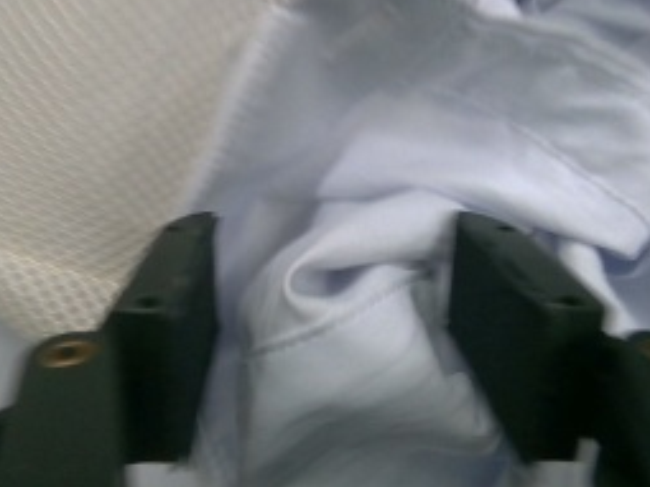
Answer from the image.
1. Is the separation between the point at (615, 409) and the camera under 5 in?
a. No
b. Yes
b
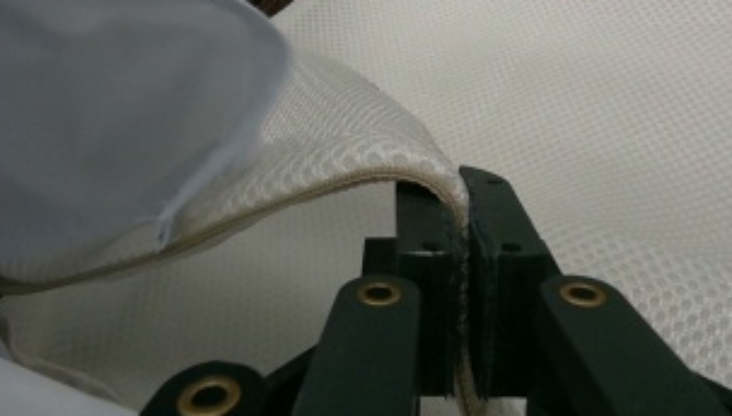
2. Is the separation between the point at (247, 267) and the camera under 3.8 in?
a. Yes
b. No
b
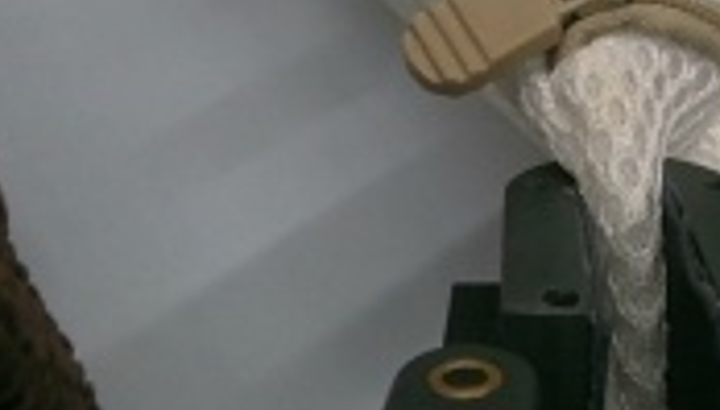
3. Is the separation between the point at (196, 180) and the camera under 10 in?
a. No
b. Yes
b
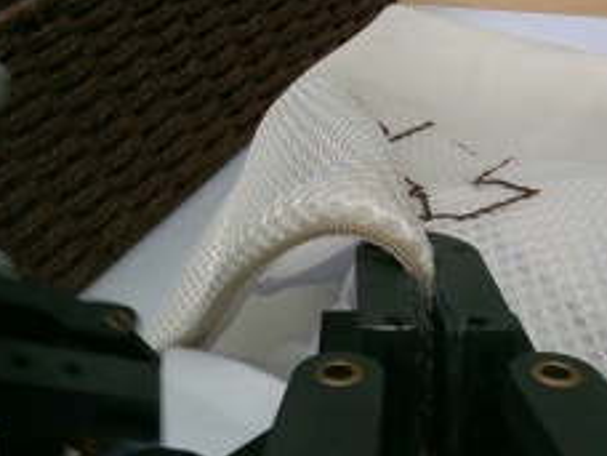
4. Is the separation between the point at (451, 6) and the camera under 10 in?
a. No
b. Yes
a
